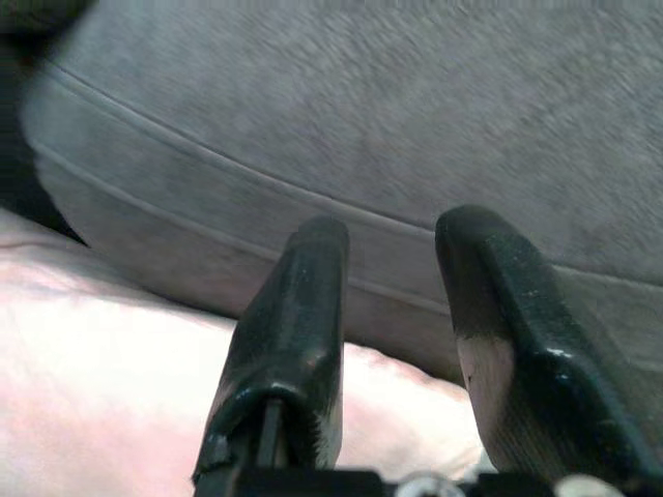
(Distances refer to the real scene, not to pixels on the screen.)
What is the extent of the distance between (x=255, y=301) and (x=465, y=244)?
41 mm

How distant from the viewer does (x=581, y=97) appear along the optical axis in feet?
0.468

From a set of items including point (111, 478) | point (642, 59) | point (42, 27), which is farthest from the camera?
point (111, 478)

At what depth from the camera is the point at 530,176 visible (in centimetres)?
14.8

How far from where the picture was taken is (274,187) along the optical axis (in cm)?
17.6

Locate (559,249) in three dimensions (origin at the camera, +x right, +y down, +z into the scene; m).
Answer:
(0.084, 0.003, 0.154)

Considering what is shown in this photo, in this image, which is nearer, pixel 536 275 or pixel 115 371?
pixel 536 275

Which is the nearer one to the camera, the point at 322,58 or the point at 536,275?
the point at 536,275

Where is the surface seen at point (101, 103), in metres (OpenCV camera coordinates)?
(-0.102, -0.061, 0.186)

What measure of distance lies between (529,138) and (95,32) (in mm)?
187

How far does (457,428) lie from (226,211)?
152mm

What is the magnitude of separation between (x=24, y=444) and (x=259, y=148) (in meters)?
0.229

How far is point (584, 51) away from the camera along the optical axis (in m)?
0.144

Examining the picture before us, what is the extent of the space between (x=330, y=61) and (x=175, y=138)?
73 mm

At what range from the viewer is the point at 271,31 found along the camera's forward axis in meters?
0.168

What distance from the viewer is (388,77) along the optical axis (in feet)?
0.512

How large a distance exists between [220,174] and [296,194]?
35mm

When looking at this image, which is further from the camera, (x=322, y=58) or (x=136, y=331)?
(x=136, y=331)

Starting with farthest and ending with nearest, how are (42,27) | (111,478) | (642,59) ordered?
(111,478) > (42,27) > (642,59)

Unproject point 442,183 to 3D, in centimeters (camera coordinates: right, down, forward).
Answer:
(4.2, -2.1, 15.6)

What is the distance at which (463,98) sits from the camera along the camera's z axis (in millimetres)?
150

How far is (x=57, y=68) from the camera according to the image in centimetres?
18.9

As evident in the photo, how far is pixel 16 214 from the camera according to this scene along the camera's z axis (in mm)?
300
